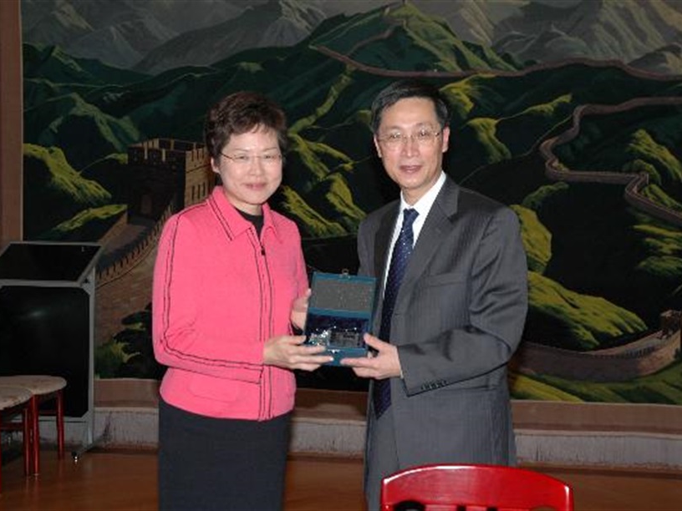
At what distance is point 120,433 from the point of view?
6.43 meters

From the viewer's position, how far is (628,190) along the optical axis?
6214 millimetres

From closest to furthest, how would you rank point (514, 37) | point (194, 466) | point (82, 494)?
point (194, 466)
point (82, 494)
point (514, 37)

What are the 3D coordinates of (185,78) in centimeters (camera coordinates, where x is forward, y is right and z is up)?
(654, -98, 111)

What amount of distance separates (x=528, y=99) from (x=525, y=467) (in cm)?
220

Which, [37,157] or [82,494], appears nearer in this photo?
[82,494]

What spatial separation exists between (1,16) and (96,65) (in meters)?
0.64

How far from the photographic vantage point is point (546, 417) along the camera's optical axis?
622cm

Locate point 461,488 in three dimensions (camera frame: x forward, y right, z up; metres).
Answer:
(2.14, 0.25, -0.48)

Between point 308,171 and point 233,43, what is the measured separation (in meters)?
0.94

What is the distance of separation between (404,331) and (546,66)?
4.16 meters

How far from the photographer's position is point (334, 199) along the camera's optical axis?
641cm

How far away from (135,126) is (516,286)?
4478 mm

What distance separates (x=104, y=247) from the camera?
250 inches

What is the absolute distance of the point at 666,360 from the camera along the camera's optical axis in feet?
20.3

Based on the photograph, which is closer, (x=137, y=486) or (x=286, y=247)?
(x=286, y=247)

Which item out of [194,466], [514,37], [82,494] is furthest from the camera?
[514,37]

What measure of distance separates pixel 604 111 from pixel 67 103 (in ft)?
10.9

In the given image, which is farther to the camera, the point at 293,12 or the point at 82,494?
the point at 293,12

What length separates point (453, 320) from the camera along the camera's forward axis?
252 centimetres

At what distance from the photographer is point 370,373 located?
2.51 meters

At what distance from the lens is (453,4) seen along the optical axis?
20.9ft

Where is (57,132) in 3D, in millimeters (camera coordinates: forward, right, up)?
(6561, -1786, 776)
